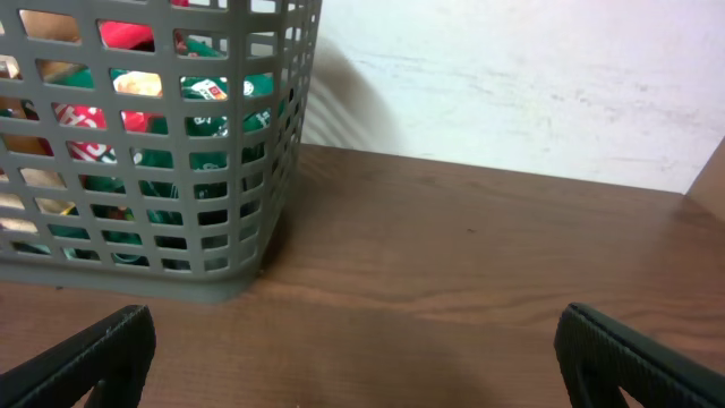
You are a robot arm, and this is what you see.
Looking at this photo, what's the depth of the point at x=615, y=108?

22.0 inches.

I need to know if the point at x=421, y=118 is closer than 9.7 inches to the camera. Yes or no?

No.

How far would I have to move to get from the point at x=34, y=222 to the point at x=615, y=108 in a straight line?

27.8 inches.

How far back from the lens is the point at x=126, y=283?

11.4 inches.

Quick one: the point at x=254, y=133 nearer the lens than the point at x=562, y=288? Yes or no?

Yes.

Checking: how far is the point at x=135, y=287 from my camera right now?

11.5 inches.

Judge whether the point at x=34, y=222 lies more than 20 inches away from the camera. Yes or no?

No.

